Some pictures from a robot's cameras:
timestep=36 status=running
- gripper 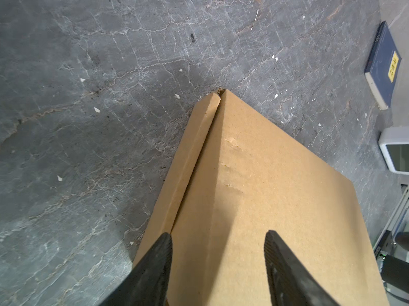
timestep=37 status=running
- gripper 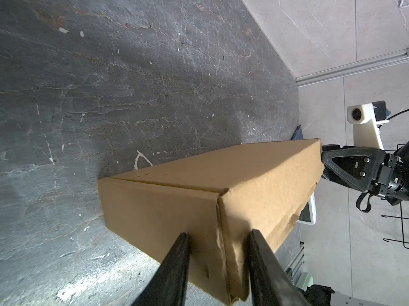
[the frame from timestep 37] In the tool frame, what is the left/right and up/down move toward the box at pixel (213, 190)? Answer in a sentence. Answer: Lining up the fingers on the box at pixel (213, 190) means moving them 0.2 centimetres to the left and 3.0 centimetres up.
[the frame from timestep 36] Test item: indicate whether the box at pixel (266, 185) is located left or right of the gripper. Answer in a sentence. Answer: Aligning the TCP with the box at pixel (266, 185) requires a shift to the right.
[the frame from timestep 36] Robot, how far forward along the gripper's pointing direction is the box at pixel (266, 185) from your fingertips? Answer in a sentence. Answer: The fingertips would draw even with the box at pixel (266, 185) after a forward move of 4.8 centimetres.
